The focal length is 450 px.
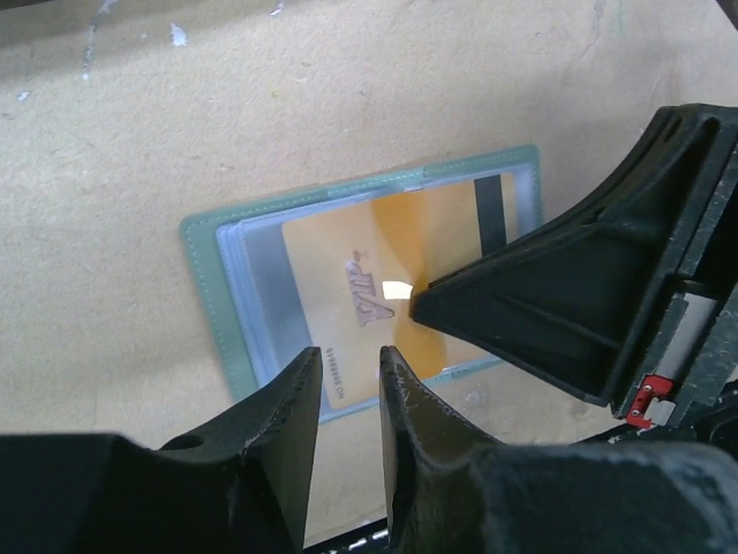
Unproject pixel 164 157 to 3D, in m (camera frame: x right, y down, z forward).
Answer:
(-0.077, -0.045, 0.162)

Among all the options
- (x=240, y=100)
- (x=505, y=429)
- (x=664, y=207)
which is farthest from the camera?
(x=505, y=429)

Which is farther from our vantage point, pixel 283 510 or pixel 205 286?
pixel 205 286

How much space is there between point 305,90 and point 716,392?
0.575 feet

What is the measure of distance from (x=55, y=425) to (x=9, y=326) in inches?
1.64

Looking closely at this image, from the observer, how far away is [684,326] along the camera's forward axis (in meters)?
0.14

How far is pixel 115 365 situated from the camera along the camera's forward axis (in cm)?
17.2

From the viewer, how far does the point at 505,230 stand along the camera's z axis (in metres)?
0.22

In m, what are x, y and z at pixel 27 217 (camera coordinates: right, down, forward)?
(-0.119, -0.022, 0.152)

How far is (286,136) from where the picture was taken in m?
0.17

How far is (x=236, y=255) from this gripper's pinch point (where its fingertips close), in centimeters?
6.6

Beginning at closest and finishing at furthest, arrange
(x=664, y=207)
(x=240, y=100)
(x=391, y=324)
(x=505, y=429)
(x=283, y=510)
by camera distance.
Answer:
(x=283, y=510), (x=664, y=207), (x=240, y=100), (x=391, y=324), (x=505, y=429)

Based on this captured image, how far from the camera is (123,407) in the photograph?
0.18 meters

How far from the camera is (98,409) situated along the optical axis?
17.3 cm

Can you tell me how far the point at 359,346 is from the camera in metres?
0.21

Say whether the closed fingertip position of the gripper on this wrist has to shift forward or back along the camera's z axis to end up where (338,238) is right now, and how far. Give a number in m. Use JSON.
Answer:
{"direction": "forward", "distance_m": 0.043}

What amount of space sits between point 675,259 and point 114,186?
18.8cm

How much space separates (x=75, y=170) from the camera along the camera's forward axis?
15.4 cm

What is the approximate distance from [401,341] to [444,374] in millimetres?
32

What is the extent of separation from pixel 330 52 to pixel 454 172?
0.239ft

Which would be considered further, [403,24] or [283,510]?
[403,24]

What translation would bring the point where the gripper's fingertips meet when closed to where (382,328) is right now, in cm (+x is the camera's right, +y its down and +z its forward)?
(1.2, -0.3, 6.0)

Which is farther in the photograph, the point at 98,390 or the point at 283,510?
the point at 98,390

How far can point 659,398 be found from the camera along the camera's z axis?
0.475ft

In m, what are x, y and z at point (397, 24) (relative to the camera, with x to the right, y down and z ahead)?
(0.009, -0.104, 0.180)

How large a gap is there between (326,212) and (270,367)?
71 millimetres

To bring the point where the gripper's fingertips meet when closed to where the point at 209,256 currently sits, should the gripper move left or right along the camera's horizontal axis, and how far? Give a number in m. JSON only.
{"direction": "left", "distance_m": 0.057}
